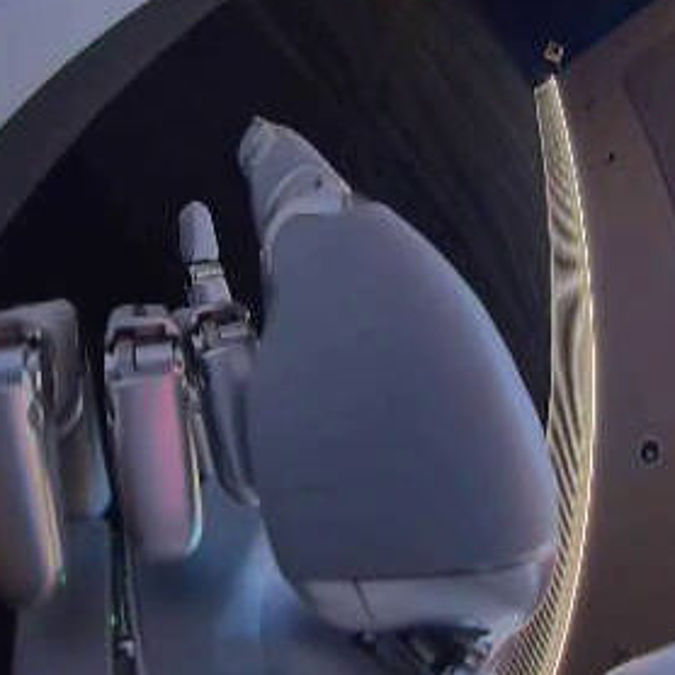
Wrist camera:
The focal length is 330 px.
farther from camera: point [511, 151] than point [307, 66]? yes
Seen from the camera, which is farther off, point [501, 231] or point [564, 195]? point [564, 195]
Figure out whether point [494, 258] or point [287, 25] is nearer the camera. point [287, 25]
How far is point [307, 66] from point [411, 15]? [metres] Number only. 0.82
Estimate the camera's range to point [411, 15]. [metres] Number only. 1.24
